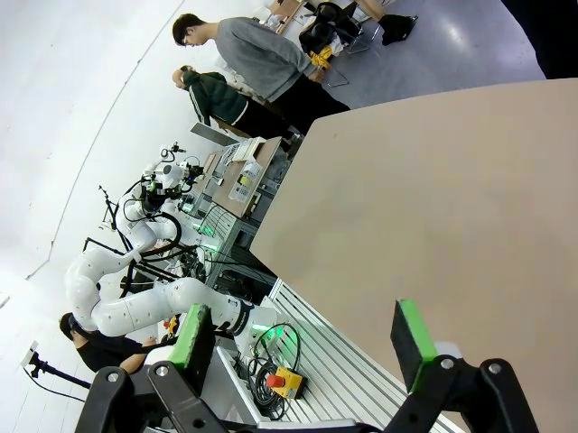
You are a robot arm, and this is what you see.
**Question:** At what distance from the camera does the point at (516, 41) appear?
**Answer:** 150 centimetres

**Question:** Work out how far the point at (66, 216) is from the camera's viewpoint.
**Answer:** 341 centimetres

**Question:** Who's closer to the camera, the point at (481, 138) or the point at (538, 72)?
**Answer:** The point at (481, 138)

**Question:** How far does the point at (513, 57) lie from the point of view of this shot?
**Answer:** 150 centimetres

